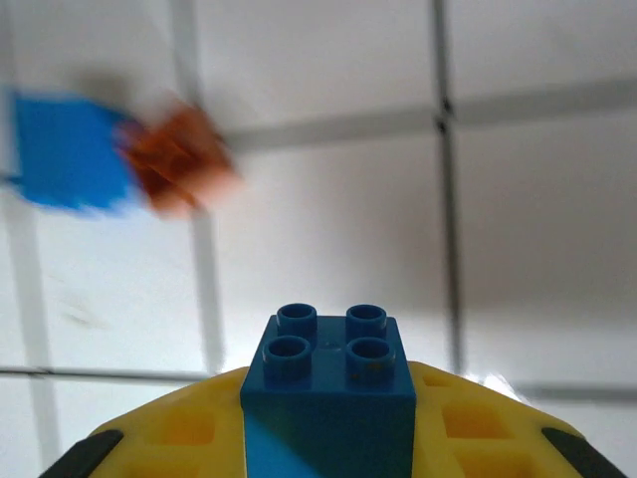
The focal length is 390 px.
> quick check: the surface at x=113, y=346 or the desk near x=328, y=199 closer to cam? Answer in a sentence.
The desk near x=328, y=199 sits closer.
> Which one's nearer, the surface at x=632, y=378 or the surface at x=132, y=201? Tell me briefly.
Closer: the surface at x=632, y=378
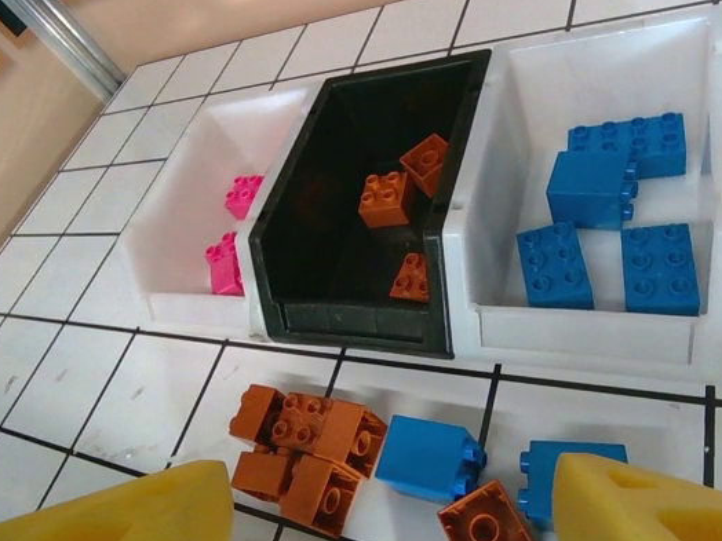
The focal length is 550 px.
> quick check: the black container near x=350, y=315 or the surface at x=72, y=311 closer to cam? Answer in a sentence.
The black container near x=350, y=315 sits closer.
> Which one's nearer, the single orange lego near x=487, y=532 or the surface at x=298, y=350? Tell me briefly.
Closer: the single orange lego near x=487, y=532
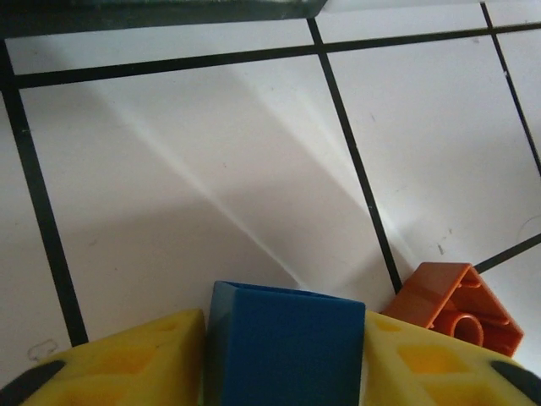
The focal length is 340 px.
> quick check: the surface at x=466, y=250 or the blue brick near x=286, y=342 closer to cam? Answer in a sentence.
The blue brick near x=286, y=342 sits closer.
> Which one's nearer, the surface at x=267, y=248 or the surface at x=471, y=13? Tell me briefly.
Closer: the surface at x=267, y=248
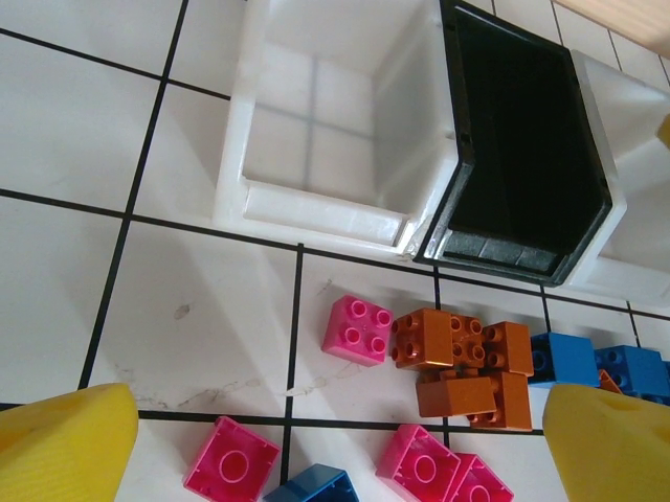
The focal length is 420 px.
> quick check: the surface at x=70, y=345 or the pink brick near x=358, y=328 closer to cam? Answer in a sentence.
The surface at x=70, y=345 sits closer.
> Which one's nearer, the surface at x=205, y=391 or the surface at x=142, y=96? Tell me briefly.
Closer: the surface at x=205, y=391
